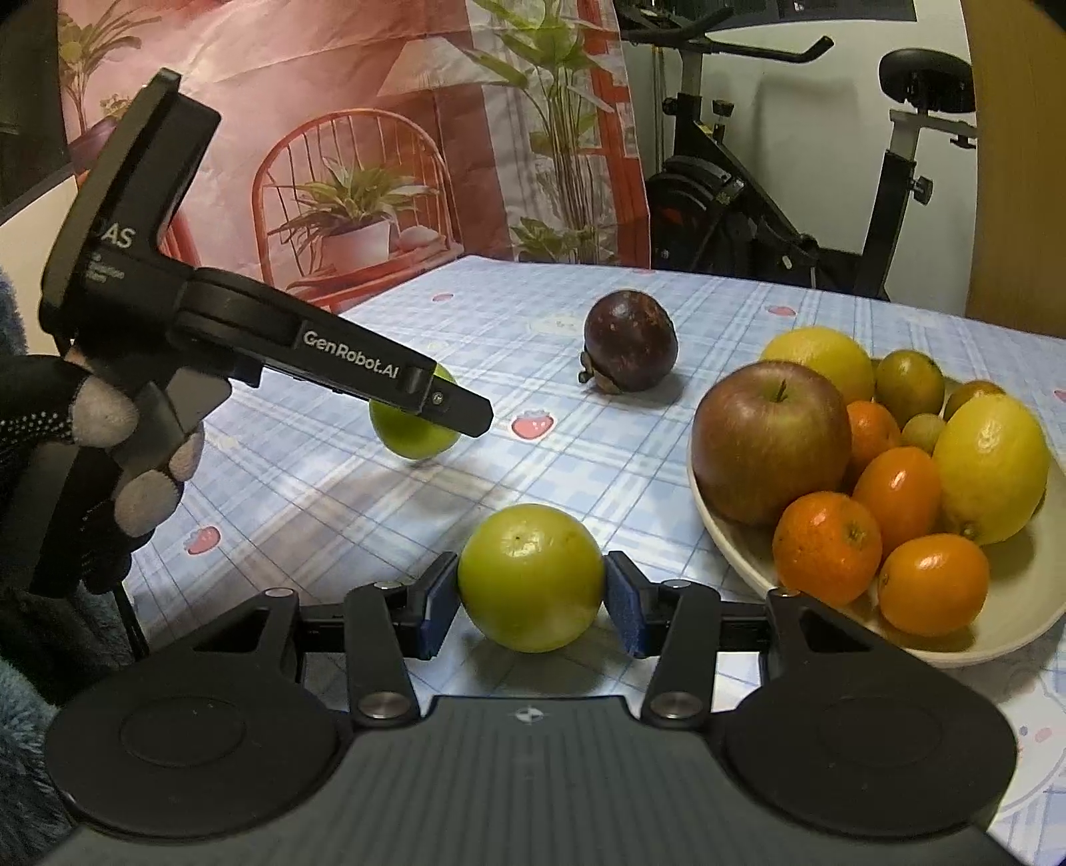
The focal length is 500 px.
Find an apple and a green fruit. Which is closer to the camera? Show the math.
Apple: at (771, 431), depth: about 15.6 cm
Green fruit: at (531, 566), depth: about 12.1 cm
Depths: 12.1 < 15.6
Closer to the camera: green fruit
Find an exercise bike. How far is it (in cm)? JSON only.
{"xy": [716, 220], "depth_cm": 102.5}
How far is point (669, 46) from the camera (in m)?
0.771
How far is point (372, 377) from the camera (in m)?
0.147
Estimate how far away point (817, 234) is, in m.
1.068
